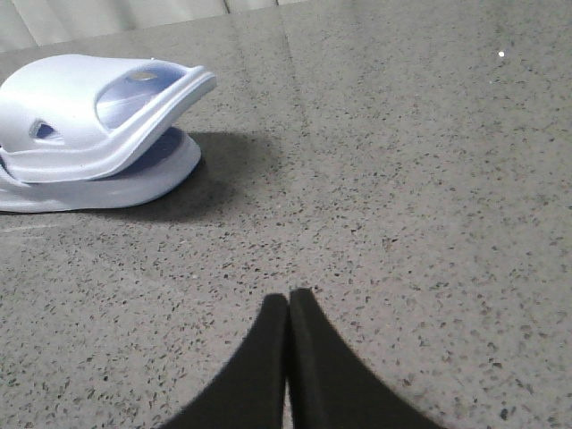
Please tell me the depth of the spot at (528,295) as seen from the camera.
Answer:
18.3 cm
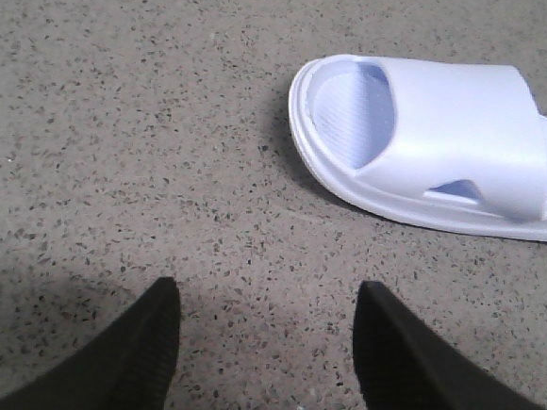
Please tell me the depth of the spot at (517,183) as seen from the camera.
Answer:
22.1 cm
